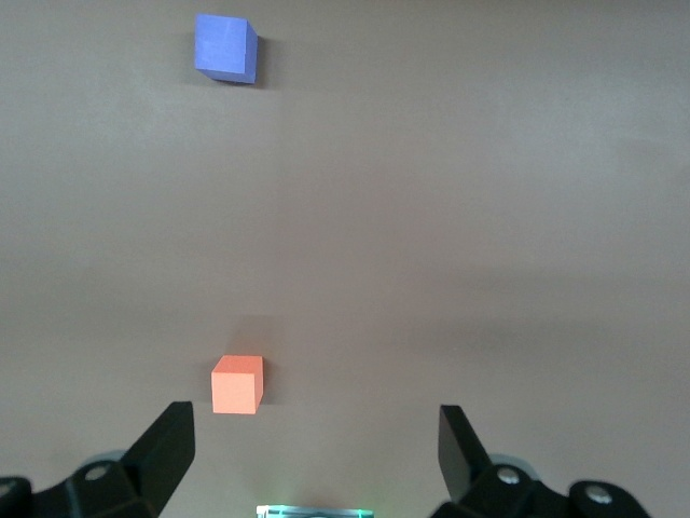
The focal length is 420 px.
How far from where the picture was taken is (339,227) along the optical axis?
59.4 cm

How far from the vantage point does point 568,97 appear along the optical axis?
0.56 meters

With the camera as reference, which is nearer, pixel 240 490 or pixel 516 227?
pixel 516 227

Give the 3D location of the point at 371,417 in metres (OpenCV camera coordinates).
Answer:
(0.037, 0.248, 0.660)

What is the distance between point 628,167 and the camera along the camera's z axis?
0.58 metres

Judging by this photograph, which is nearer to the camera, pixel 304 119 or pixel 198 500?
pixel 304 119

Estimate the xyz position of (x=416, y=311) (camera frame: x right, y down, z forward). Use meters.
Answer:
(0.103, 0.075, 0.622)

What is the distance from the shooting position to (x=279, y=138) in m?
0.57

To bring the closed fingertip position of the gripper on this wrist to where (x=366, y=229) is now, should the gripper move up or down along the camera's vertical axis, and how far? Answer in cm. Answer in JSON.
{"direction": "up", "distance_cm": 10.4}

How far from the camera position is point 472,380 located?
2.125ft

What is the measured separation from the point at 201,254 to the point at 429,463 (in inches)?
19.39

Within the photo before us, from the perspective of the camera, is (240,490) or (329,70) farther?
(240,490)

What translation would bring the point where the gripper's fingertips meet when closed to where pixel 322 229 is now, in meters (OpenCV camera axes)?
(-0.025, -0.104, 0.431)

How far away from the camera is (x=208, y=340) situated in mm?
629

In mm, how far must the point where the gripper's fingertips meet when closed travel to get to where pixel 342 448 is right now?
564

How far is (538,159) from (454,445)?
542 millimetres

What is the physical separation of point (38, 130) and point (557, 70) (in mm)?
704

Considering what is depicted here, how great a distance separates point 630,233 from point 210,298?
62.0 centimetres

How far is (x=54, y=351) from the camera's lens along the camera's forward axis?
630 mm

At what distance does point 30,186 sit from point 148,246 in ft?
0.58

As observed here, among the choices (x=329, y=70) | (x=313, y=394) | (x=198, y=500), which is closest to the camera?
(x=329, y=70)

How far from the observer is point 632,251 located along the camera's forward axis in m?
0.61

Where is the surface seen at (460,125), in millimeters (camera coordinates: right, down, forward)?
(154, -183, 565)

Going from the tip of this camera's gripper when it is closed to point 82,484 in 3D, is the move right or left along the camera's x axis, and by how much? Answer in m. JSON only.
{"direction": "left", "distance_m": 0.054}

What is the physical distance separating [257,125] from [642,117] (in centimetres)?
52.5

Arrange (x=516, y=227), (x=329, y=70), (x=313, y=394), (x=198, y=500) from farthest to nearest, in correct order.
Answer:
(x=198, y=500) → (x=313, y=394) → (x=516, y=227) → (x=329, y=70)

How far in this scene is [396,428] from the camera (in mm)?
665
